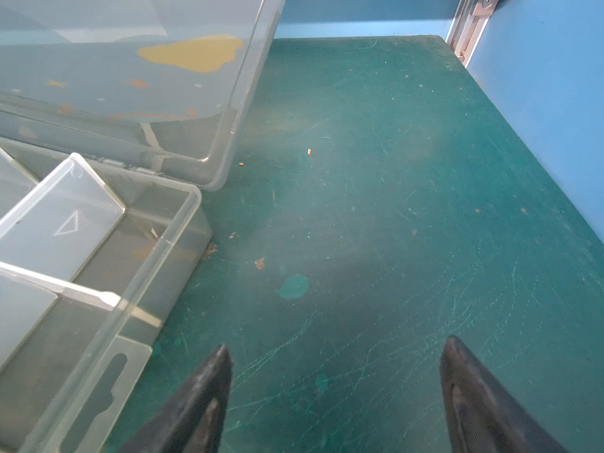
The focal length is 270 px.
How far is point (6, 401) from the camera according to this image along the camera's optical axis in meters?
0.150

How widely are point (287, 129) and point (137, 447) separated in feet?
0.776

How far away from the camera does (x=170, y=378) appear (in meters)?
0.154

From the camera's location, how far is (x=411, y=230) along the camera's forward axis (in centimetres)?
20.1

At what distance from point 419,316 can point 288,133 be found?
0.606 feet

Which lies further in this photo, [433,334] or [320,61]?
[320,61]

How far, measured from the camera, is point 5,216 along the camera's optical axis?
0.142 m

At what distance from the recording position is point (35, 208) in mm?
151

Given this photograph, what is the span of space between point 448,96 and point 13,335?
0.404 m

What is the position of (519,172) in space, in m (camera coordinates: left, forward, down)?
(-0.204, 0.234, -0.047)

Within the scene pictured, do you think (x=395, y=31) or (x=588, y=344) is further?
(x=395, y=31)

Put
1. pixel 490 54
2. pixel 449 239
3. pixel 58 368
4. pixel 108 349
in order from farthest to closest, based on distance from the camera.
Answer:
pixel 490 54 → pixel 449 239 → pixel 58 368 → pixel 108 349

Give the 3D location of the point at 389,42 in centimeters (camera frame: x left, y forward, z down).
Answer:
(-12.5, 36.0, -24.3)

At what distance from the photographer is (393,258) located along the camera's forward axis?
188 millimetres

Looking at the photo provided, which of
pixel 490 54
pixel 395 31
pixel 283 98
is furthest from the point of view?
pixel 395 31

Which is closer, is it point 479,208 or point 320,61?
point 479,208

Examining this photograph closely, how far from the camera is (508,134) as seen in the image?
10.32 inches

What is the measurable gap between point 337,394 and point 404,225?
118 millimetres

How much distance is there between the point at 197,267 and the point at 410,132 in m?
0.225

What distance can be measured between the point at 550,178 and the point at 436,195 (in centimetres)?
12.1

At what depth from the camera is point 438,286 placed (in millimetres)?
177

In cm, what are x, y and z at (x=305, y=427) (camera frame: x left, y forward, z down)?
(-0.3, 14.1, 9.6)

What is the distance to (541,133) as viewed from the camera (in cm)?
25.1
